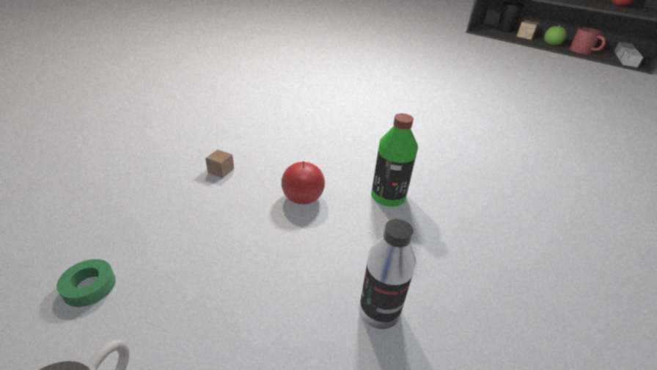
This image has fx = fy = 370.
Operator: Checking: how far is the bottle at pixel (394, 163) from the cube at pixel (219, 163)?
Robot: roughly 12.2 in
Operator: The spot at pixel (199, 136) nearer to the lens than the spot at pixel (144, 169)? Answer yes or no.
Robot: no
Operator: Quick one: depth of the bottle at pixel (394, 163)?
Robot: roughly 23.2 in
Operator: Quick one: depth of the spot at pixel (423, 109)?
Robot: roughly 37.9 in
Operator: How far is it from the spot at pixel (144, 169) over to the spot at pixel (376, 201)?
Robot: roughly 17.1 in
